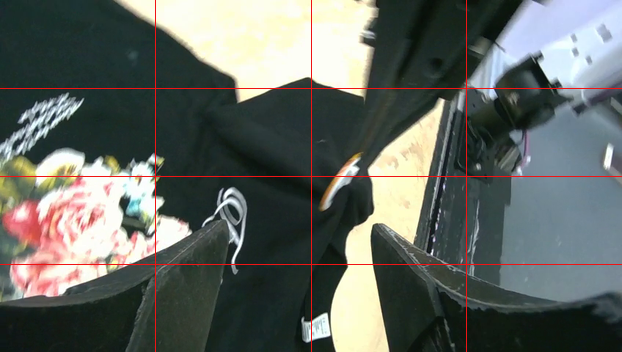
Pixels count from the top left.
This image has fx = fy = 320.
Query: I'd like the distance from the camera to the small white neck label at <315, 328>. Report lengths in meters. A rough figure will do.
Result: 0.32
